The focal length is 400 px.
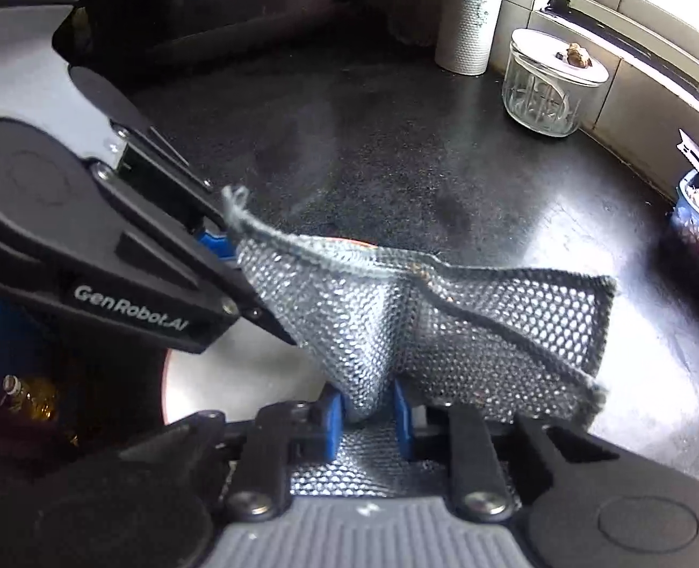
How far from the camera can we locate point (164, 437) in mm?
71

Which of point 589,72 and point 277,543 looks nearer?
point 277,543

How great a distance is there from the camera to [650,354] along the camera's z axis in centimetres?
20.5

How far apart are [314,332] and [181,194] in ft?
0.271

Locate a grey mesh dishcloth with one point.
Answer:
(423, 330)

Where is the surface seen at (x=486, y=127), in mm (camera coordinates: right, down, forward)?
(131, -152, 349)

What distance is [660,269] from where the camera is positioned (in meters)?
0.249

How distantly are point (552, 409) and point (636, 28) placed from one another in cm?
45.4

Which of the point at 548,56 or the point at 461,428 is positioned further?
the point at 548,56

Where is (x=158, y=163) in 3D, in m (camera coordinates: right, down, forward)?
(-0.071, -0.044, 0.130)

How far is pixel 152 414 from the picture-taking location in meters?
0.184

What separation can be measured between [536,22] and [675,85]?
0.583 ft

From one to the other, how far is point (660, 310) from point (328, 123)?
0.316m

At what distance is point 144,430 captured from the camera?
0.585 ft

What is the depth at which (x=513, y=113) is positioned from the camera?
35.1 centimetres

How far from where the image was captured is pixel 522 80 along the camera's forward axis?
318mm

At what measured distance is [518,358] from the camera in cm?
9.2

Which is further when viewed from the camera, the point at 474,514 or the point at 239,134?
the point at 239,134
